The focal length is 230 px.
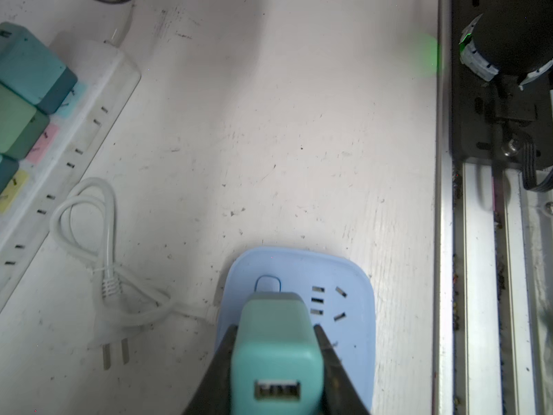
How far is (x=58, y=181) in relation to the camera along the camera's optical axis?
0.644 feet

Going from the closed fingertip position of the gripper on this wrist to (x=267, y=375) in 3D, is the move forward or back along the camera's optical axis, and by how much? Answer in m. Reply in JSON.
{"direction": "back", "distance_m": 0.032}

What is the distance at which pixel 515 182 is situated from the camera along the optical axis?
188 mm

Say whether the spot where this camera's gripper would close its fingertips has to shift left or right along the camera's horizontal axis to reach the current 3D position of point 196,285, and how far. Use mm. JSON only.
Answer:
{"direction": "left", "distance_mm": 62}

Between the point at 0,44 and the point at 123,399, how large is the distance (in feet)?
0.820

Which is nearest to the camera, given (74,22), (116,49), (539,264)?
(539,264)

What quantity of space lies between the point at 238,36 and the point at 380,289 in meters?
0.263

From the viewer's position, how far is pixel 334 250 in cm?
18.5

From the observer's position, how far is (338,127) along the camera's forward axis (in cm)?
20.9

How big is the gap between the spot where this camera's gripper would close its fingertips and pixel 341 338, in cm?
6.7

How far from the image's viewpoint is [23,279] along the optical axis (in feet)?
0.643

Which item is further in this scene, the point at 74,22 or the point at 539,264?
the point at 74,22

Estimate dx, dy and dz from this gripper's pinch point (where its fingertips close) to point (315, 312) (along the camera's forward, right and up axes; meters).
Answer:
(0.052, 0.026, -0.012)

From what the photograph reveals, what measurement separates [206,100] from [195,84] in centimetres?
2.3

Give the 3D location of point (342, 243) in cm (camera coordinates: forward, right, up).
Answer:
(18.6, 5.2, -2.7)

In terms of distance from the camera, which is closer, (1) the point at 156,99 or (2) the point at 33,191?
(2) the point at 33,191

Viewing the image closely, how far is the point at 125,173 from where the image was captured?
0.700 ft

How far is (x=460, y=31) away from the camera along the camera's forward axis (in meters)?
0.213

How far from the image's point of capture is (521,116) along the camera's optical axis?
182mm

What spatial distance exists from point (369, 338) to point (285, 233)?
87 mm

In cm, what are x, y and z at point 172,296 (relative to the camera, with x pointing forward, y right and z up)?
(18.5, -8.2, -6.5)

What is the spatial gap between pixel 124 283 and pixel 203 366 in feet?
0.290

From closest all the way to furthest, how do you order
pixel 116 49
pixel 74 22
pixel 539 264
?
1. pixel 539 264
2. pixel 116 49
3. pixel 74 22

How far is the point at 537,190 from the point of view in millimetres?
160

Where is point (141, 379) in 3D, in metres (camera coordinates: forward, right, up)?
(0.173, -0.099, -0.118)

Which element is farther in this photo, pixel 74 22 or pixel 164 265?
pixel 74 22

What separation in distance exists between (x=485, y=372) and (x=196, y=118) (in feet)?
0.957
